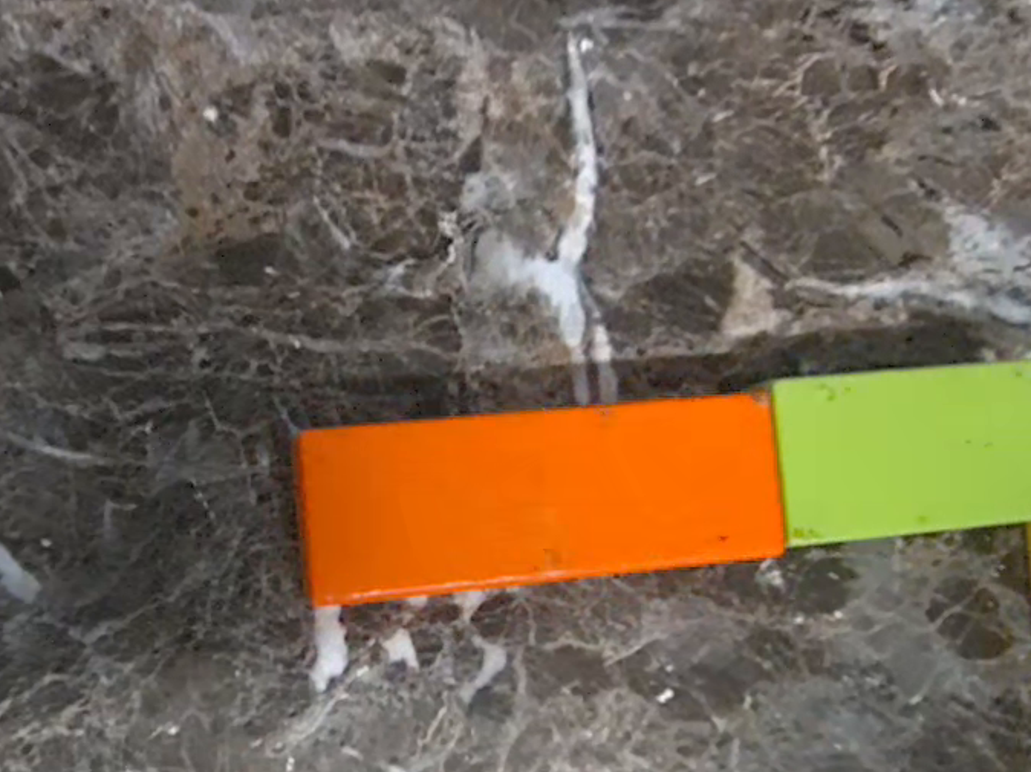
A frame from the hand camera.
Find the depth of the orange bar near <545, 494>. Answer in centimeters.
approximately 18.4 centimeters
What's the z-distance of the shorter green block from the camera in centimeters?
approximately 19.5 centimeters
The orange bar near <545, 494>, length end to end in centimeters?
approximately 8.9 centimeters
